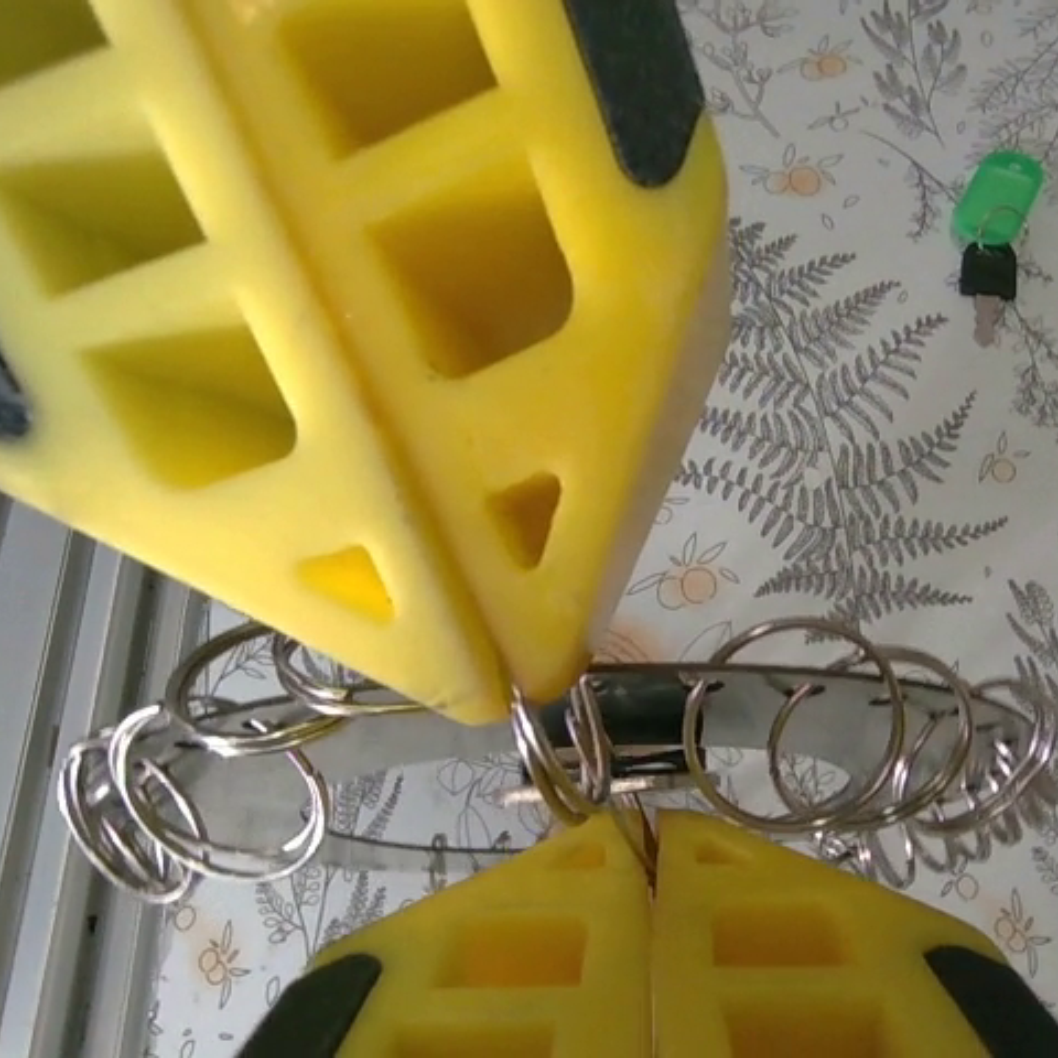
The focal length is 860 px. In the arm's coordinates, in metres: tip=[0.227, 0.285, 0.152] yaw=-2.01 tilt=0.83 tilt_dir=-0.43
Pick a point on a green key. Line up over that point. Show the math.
Green key: at (997, 199)
Where the gripper would land: (647, 872)
Error right in the picture ≈ 0.121 m
Error up in the picture ≈ 0.210 m
Picture right, in the arm's axes = (cos(yaw), sin(yaw)) = (cos(-2.01), sin(-2.01)) = (-0.425, -0.905)
Picture up, in the arm's axes = (-sin(yaw), cos(yaw)) = (0.905, -0.425)
Move = error right · picture right + error up · picture up = 0.121 · (-0.425, -0.905) + 0.210 · (0.905, -0.425) = (0.139, -0.199) m
New position = tip + move = (0.227, 0.285) + (0.139, -0.199) = (0.366, 0.086) m
Length of the move = √(0.139² + (-0.199)²) = 0.243 m
Lined up before the move (within 0.02 m)? 0.243 ≥ 0.02, so no
